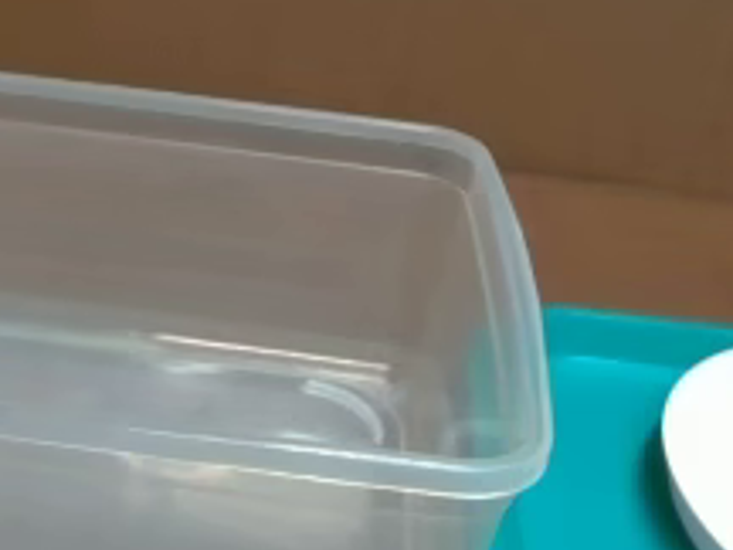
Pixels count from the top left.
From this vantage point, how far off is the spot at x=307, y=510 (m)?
0.238 meters
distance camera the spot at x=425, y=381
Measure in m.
0.392 meters
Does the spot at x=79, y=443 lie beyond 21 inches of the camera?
nope
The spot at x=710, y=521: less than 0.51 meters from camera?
yep
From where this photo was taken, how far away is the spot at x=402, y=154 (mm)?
367 millimeters
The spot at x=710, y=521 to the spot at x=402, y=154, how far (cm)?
15.2 centimeters
